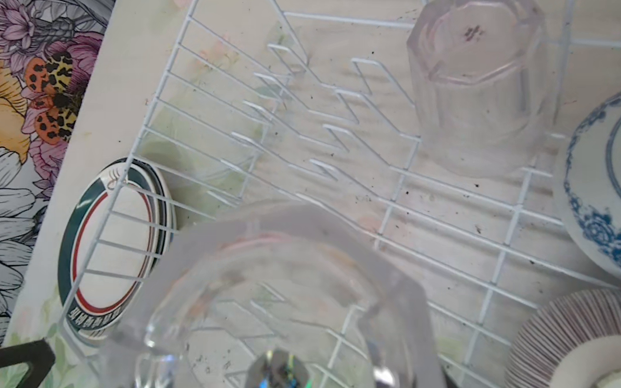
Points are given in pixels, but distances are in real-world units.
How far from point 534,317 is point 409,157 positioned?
5.21 inches

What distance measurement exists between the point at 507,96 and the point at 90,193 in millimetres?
483

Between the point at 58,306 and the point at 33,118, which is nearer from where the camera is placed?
the point at 58,306

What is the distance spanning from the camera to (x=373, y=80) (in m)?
0.369

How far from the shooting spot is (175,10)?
55.8 centimetres

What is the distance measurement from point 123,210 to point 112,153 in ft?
0.400

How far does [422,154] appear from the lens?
332 millimetres

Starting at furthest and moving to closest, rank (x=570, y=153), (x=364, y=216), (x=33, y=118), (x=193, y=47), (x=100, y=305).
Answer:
(x=33, y=118)
(x=193, y=47)
(x=100, y=305)
(x=364, y=216)
(x=570, y=153)

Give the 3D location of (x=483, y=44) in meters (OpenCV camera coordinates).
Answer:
(0.091, -0.075, 0.213)

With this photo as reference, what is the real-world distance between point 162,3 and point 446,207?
51.6cm

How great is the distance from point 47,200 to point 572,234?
0.742 m

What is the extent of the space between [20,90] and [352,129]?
57.3 centimetres

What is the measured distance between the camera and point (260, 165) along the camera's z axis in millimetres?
412

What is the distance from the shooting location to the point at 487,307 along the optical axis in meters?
0.285

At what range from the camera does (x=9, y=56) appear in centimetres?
58.1

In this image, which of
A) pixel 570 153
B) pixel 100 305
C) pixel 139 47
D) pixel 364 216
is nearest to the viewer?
pixel 570 153

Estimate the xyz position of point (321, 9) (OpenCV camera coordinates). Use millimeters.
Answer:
(11, -188, 421)

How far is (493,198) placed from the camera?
11.63 inches

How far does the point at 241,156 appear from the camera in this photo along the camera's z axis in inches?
16.82

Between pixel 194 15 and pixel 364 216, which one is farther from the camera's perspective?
pixel 194 15

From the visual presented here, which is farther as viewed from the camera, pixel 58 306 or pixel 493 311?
pixel 58 306

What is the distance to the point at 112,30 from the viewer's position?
63.6 cm

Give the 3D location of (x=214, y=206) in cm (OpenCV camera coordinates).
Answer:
(-10.7, 1.3, 43.0)
